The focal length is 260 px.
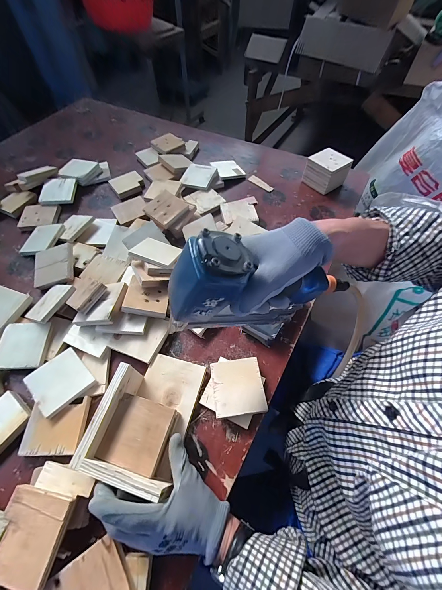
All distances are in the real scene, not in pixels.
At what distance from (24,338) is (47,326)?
0.043 metres

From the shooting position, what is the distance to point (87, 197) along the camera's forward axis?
2.427 feet

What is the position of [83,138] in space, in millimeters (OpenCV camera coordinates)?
(-474, -542, 890)

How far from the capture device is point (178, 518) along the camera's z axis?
30.7 cm

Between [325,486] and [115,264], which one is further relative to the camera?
[115,264]

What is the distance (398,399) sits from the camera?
250 millimetres

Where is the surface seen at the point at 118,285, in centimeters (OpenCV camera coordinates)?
(-20.5, -1.9, 51.6)

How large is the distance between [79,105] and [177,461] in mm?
1231

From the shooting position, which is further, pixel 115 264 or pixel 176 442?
pixel 115 264

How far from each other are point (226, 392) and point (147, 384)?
141mm

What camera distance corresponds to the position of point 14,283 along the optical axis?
593 mm

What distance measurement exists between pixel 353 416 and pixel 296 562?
0.176 meters

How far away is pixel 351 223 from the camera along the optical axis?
29.2cm

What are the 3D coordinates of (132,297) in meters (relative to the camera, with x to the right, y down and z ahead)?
(-0.173, 0.004, 0.505)

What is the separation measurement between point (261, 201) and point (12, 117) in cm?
164.0

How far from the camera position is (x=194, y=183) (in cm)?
73.2

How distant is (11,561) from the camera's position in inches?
12.25

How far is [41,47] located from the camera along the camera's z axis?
1.298 m

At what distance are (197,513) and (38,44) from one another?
2021 mm

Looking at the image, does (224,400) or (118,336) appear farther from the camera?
(118,336)

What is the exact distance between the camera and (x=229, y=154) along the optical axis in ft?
2.819

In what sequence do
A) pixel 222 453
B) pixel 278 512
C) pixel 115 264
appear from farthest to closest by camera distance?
pixel 115 264
pixel 278 512
pixel 222 453

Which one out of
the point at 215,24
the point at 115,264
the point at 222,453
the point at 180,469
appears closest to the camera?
the point at 180,469
